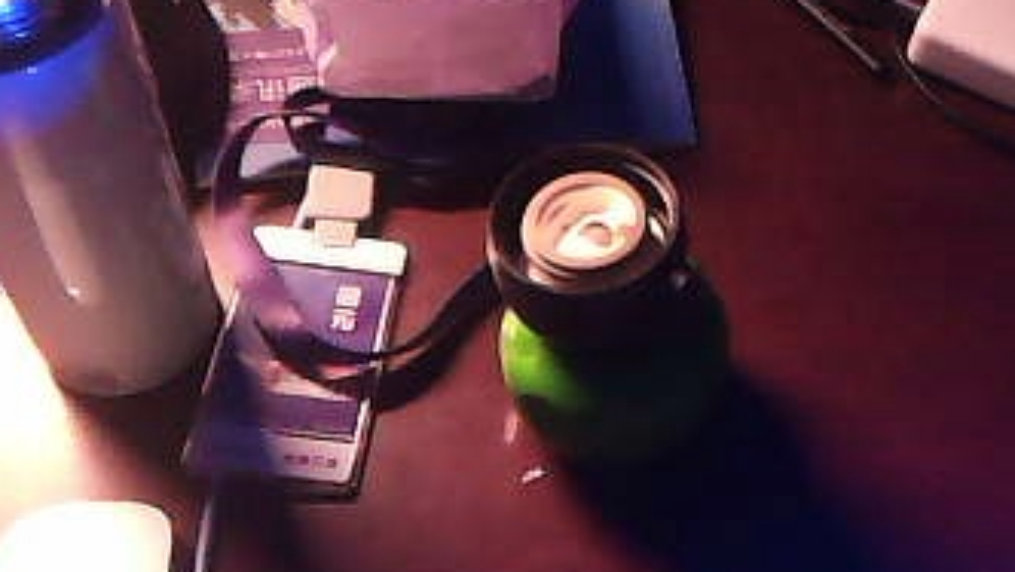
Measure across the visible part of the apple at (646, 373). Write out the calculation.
Actual size ≈ 7.3 cm
Edges: (515, 397), (726, 360)
Size in pixels = sqrt((726 - 515)^2 + (397 - 360)^2) = 214 px
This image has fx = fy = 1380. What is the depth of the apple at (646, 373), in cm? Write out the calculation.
Depth = focal length * actual size / size in pixels = 1380 * 7.3 / 214 = 47.1 cm
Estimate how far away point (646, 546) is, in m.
0.491
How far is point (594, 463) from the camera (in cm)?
50.2
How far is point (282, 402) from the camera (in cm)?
50.9
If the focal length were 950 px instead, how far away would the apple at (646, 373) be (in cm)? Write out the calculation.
Depth = focal length * actual size / size in pixels = 950 * 7.3 / 214 = 32.4 cm
